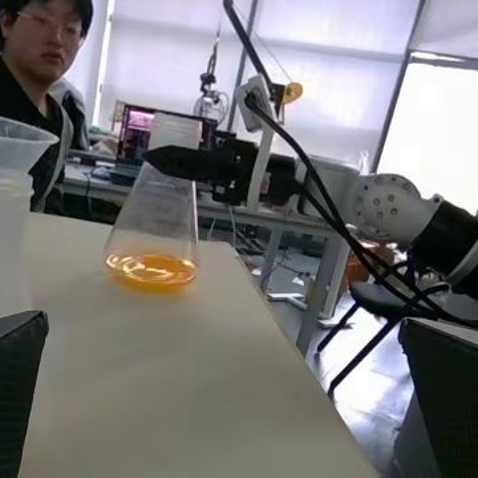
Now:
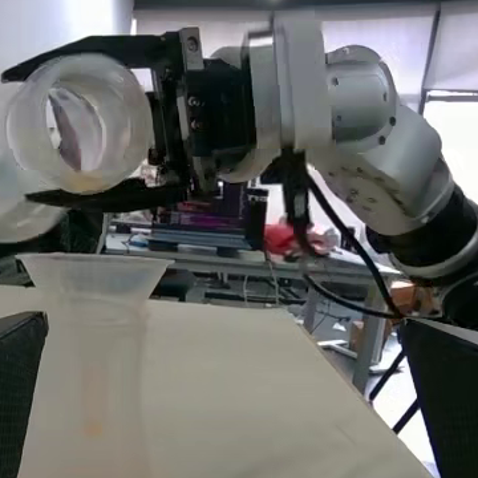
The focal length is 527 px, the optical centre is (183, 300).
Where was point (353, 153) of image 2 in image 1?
moved
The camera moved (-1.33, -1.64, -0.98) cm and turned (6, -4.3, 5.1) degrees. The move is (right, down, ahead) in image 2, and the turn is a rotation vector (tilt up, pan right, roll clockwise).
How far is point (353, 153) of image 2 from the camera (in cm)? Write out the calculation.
Same point in image 1: it moved, so can't triangulate
Depth ≈ 28.5 cm
